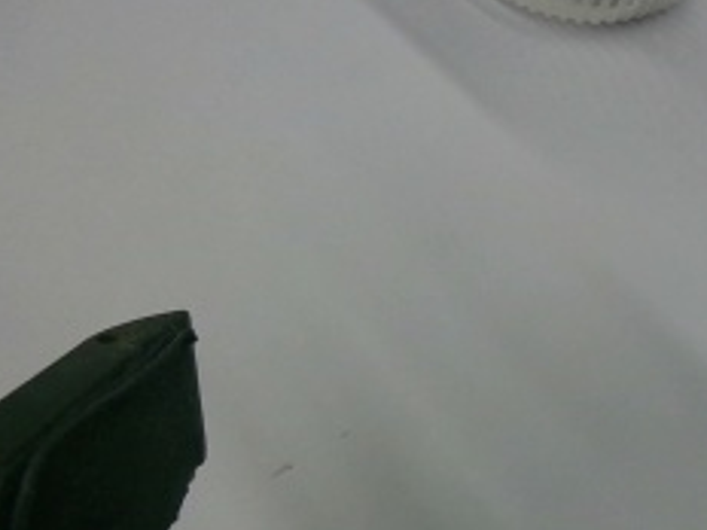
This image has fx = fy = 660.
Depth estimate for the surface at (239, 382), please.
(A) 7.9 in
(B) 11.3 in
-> A
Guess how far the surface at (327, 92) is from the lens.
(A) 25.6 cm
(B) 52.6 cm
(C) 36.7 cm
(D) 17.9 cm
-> A
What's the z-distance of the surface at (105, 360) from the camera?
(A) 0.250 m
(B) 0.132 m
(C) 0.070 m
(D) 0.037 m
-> C
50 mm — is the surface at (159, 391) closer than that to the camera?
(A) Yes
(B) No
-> B
